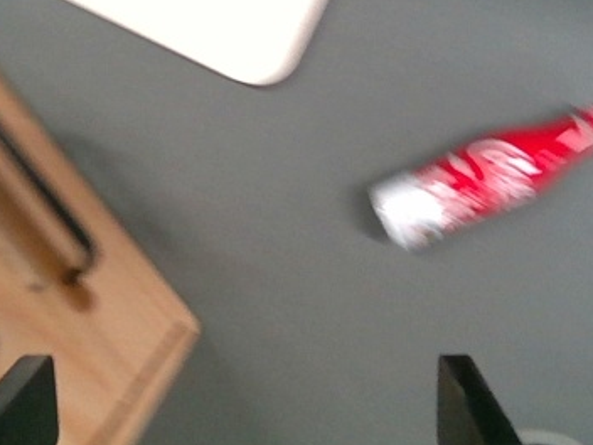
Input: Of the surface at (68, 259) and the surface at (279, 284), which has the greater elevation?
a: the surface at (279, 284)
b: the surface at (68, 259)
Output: b
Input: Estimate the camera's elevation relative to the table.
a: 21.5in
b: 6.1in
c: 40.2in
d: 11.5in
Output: a
